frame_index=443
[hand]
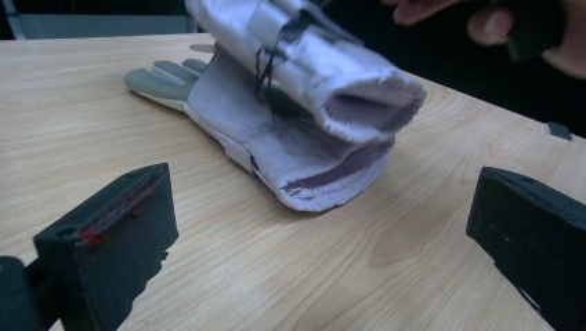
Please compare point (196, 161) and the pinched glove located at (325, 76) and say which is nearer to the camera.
The pinched glove located at (325, 76)
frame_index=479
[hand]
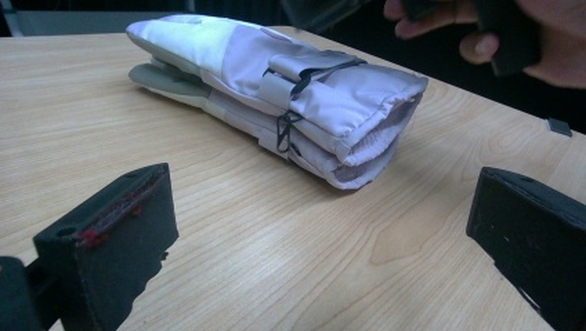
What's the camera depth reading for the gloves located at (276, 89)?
About 18.6cm
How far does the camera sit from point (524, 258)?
About 7.3cm
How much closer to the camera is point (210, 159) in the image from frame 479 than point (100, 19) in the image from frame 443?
72.6cm
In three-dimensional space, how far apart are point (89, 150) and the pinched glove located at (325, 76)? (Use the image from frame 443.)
About 17.1cm
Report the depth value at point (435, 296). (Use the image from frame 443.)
About 15.1cm
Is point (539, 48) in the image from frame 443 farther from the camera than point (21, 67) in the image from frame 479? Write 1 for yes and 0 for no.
0
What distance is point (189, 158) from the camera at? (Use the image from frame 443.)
About 21.8cm
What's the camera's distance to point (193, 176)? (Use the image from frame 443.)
About 20.1cm
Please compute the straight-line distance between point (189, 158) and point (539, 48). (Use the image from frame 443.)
About 21.5cm
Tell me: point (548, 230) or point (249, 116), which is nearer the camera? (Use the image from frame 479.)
Point (548, 230)
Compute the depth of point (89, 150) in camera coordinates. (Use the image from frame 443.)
About 20.8cm
